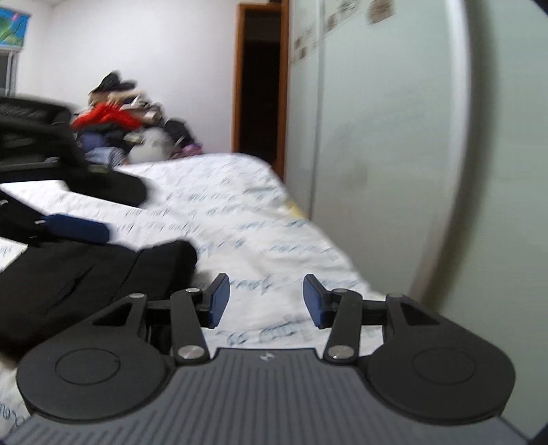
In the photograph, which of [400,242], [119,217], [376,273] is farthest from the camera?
[376,273]

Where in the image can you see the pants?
(86, 277)

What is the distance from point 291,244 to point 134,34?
3.158 m

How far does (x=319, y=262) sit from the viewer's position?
276mm

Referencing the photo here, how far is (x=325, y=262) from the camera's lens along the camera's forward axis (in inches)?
10.89

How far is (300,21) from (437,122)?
1.325 metres

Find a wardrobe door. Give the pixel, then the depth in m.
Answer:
(377, 137), 0.558 m

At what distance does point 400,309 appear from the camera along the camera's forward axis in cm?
7.7

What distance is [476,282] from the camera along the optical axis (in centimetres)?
29.2

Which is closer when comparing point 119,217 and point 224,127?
point 119,217

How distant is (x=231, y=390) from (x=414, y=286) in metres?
0.474

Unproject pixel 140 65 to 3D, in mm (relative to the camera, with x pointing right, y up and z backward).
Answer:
(-1484, 1774, -2123)

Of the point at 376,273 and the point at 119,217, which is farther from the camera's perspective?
the point at 376,273

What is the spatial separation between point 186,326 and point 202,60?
2.960 m

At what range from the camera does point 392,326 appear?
69 millimetres

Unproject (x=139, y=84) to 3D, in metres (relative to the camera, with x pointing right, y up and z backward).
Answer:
(-1.499, 1.565, -2.214)

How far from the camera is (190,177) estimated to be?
59.4cm

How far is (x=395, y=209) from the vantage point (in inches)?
20.03

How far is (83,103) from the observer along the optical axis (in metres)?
2.107
